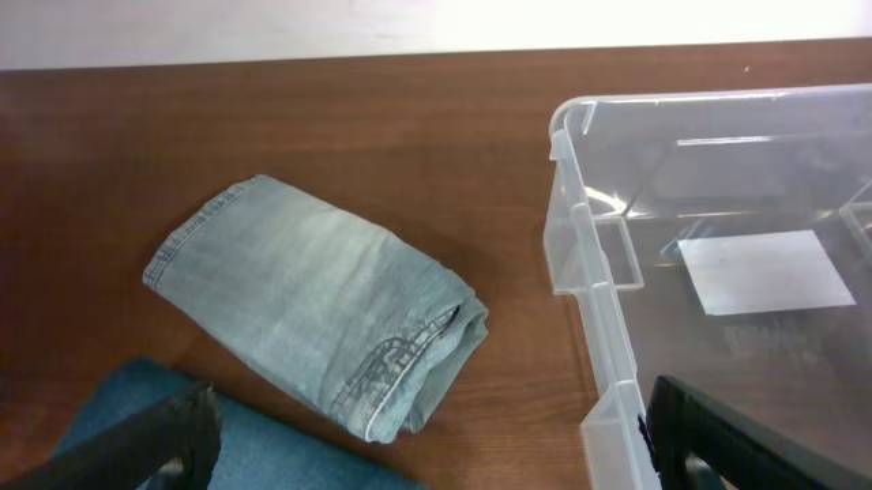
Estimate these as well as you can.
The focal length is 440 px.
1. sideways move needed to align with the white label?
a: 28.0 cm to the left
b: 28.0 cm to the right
b
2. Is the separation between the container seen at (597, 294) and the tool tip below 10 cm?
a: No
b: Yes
a
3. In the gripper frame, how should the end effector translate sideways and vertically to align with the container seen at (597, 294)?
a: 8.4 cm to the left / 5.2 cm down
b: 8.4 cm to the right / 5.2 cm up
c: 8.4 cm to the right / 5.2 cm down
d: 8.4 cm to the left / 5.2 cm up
c
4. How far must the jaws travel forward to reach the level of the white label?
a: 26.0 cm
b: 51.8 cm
a
